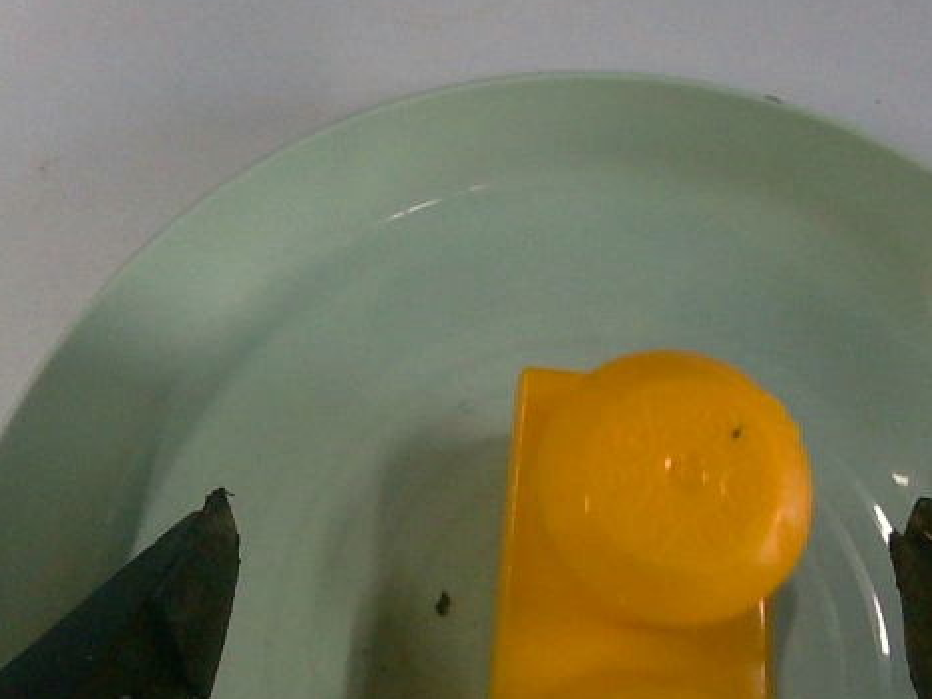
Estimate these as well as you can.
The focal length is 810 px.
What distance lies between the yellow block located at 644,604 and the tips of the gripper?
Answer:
0.025 meters
